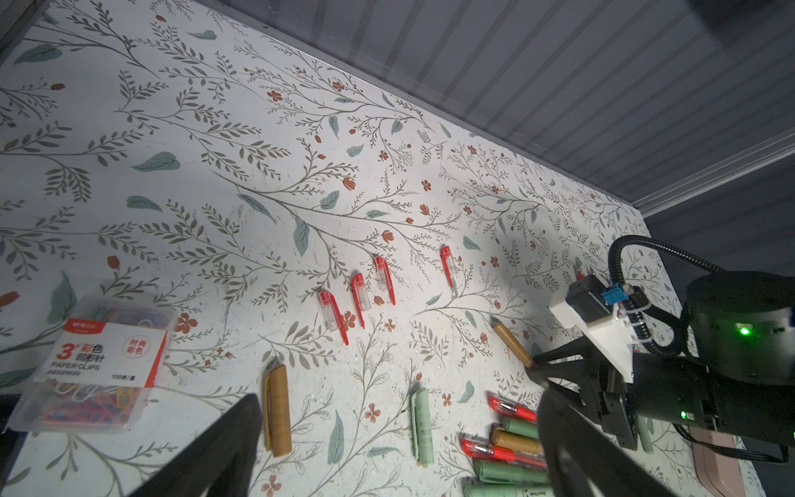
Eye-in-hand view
fingertips—the brown pen at (274, 384) distance?
A) 8.3 centimeters
B) 15.8 centimeters
C) 57.0 centimeters
D) 30.0 centimeters
B
